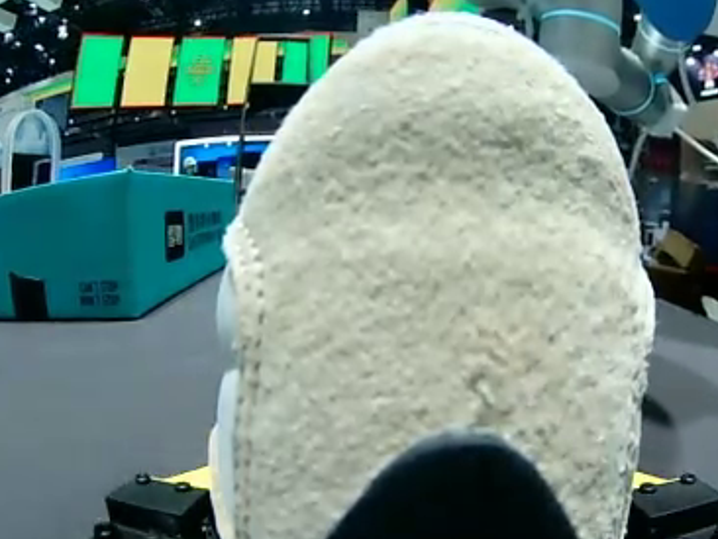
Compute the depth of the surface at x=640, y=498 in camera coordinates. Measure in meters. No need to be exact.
0.06
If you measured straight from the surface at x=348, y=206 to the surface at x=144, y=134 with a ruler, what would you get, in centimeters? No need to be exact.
618
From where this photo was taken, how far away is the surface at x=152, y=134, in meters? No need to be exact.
5.09
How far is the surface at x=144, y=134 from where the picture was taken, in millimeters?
5069
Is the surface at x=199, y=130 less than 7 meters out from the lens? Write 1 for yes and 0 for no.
1
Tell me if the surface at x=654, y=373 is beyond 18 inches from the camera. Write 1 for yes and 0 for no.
0
